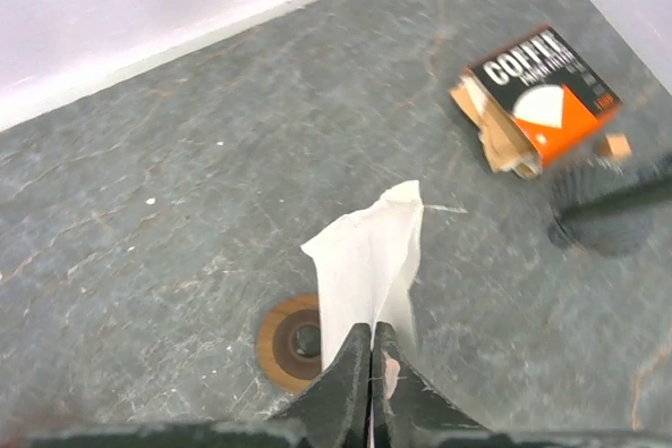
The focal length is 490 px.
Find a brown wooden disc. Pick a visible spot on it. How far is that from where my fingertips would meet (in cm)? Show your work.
Where the fingertips would meet: at (371, 335), depth ≈ 14.9 cm
Brown wooden disc: at (291, 369), depth ≈ 47.1 cm
Forward = object depth − fingertip depth = 47.1 − 14.9 = 32.2 cm
Right of the fingertips ≈ -8.1 cm
Down from the fingertips ≈ 7.3 cm
Straight-line distance = √(forward² + right² + down²) = √(32.2² + (-8.1)² + 7.3²) = 34.0 cm
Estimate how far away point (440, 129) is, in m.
0.585
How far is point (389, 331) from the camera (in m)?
0.134
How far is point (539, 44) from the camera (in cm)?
56.9
